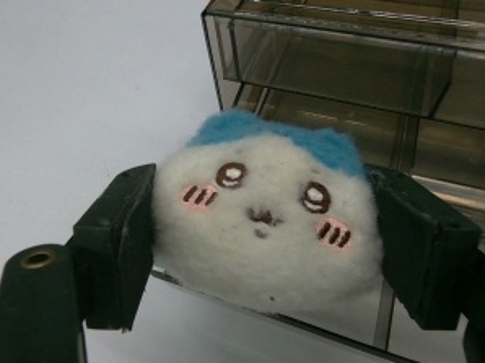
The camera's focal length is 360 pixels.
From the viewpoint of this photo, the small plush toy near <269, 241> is 7 centimeters away.
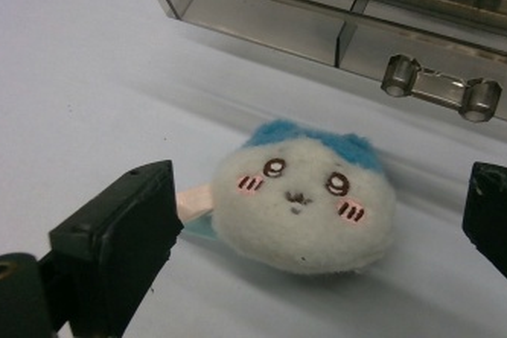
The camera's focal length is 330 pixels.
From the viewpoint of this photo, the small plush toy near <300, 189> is 10 centimeters away.
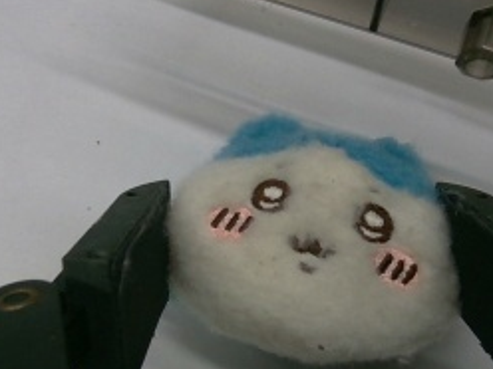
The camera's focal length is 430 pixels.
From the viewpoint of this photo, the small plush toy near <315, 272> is 7 centimeters away.
